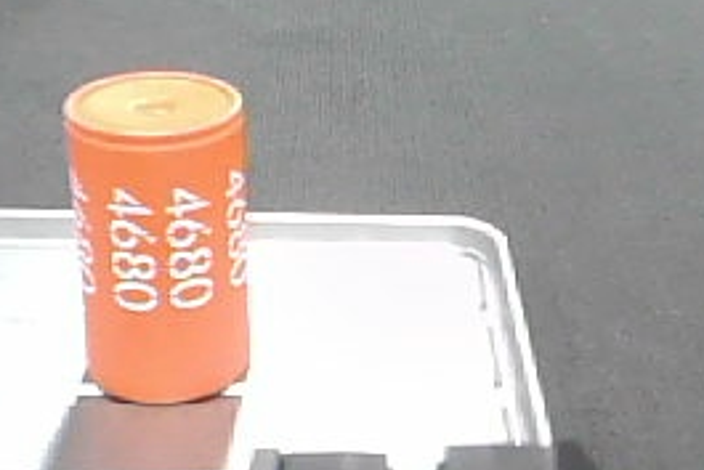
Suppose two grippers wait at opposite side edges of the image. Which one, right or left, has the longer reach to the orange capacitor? Right.
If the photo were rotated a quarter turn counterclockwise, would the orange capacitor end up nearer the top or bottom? Bottom.
